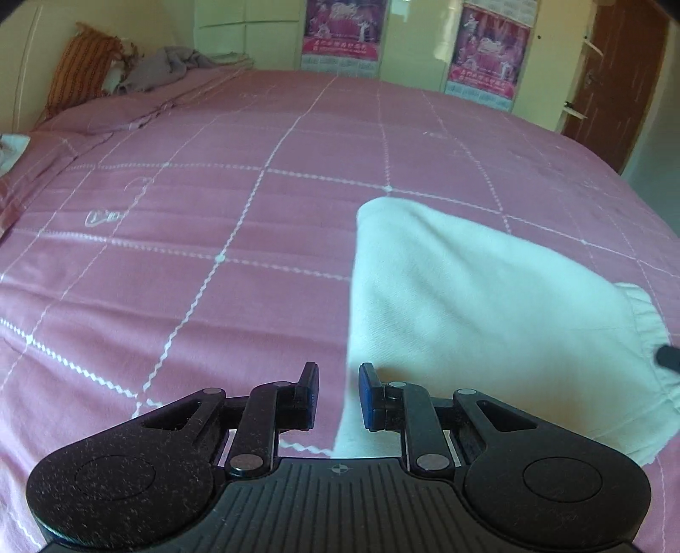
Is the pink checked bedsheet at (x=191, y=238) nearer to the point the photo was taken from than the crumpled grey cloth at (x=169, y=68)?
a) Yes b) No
a
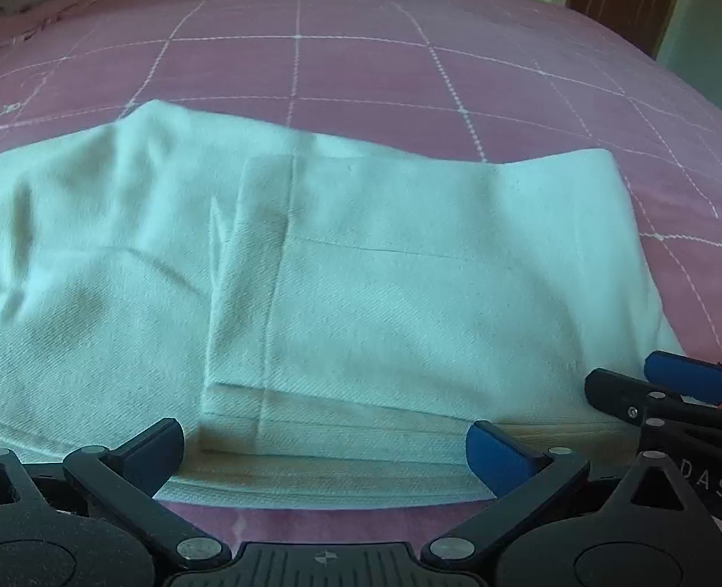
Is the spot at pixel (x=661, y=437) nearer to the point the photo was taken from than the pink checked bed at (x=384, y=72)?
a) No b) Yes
b
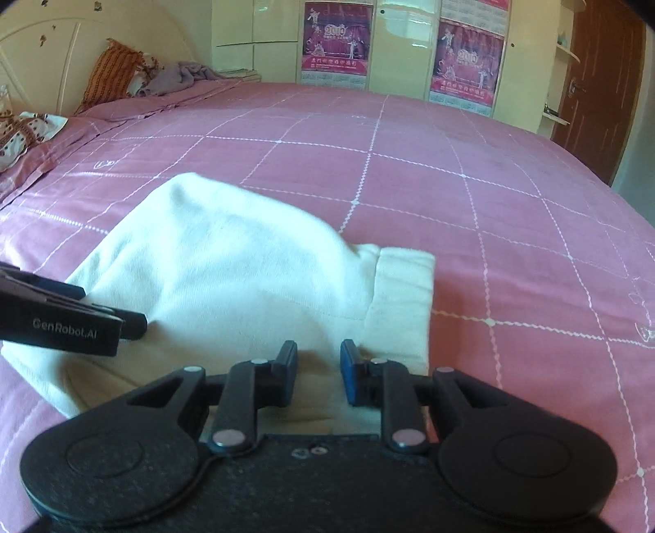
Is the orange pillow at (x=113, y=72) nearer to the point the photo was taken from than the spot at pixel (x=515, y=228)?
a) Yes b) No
b
